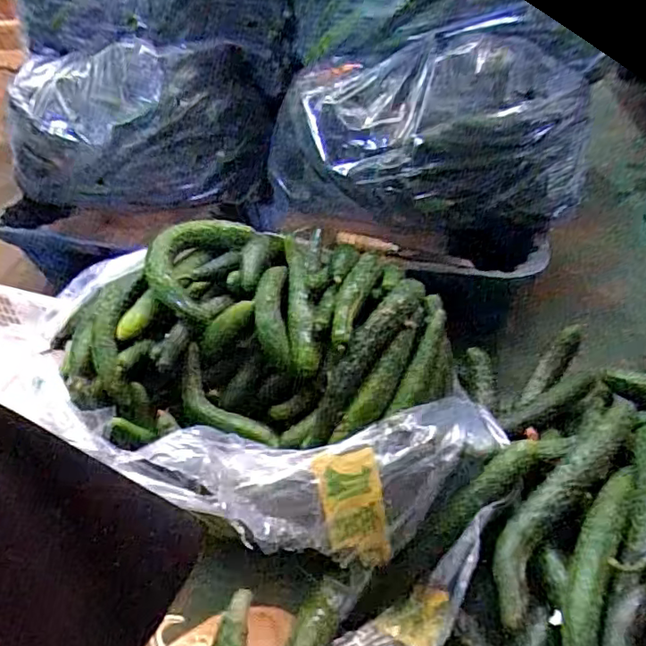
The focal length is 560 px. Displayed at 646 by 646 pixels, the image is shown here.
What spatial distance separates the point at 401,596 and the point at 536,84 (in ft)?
2.155

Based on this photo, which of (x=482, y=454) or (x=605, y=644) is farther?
(x=482, y=454)

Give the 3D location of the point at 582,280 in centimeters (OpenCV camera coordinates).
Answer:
(45.7, -7.5, 99.5)

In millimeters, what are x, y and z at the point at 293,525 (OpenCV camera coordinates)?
(-28, 186, 519)

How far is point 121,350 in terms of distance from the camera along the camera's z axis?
0.618 meters

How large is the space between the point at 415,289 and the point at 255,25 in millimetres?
568

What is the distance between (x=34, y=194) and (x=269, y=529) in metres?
0.834

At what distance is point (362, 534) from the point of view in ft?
1.868

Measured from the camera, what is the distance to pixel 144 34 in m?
0.903

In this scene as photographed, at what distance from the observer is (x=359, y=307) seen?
618 millimetres

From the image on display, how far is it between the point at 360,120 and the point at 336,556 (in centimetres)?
55.2

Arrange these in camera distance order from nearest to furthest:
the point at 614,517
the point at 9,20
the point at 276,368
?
the point at 614,517 < the point at 276,368 < the point at 9,20

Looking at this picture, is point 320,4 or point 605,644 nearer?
point 605,644

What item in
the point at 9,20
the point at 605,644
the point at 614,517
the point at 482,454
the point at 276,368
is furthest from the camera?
the point at 9,20

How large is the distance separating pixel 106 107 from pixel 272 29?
1.000 ft

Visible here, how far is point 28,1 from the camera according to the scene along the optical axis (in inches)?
36.57

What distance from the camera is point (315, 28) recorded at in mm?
909

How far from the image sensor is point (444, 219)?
848mm

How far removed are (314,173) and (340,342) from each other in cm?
37.2

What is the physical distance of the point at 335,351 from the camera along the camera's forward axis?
595 millimetres

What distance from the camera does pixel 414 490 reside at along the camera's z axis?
56.9 centimetres

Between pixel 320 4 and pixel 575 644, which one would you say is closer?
pixel 575 644

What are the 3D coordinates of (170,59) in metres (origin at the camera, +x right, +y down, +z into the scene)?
(-0.228, -0.395, 0.844)
